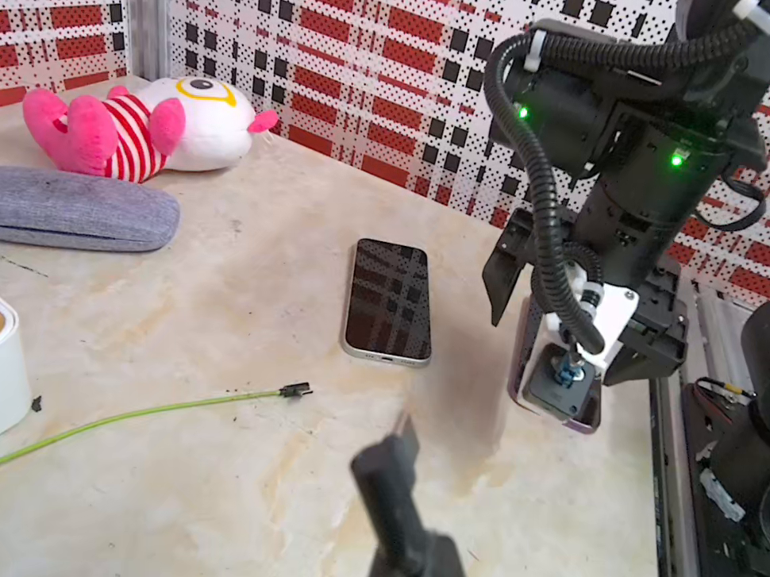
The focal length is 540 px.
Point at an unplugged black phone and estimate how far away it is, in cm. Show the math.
Location: (390, 271)
Opposite edges: (349, 296), (429, 307)
Size in the image = √((429 - 349)² + (307 - 296)²) = 81 px
True size ≈ 6.9 cm
Distance from the camera = focal length · true size / size in the image = 540 · 6.9 / 81 = 46.0 cm
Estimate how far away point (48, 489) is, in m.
0.277
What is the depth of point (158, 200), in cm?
44.7
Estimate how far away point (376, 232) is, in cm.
55.9
